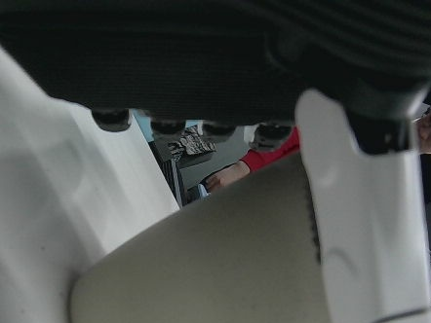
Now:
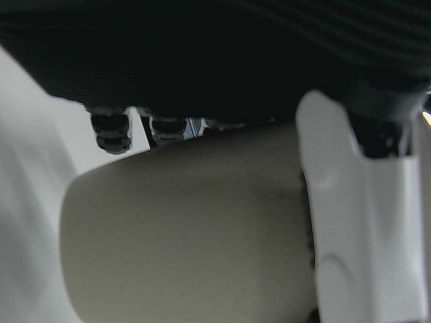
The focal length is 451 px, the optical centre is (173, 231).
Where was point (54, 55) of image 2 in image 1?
on the gripper
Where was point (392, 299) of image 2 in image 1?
moved
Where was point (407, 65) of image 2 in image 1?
on the gripper
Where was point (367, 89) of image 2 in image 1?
on the gripper
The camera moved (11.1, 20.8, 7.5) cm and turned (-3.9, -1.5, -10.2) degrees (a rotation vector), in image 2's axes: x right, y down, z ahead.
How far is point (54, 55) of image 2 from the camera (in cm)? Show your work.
Match in image 1: it moves with the camera, so can't triangulate
Depth ≈ 8.6 cm
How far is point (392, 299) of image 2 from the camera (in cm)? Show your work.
Match in image 1: it moved, so can't triangulate
Depth ≈ 7.7 cm
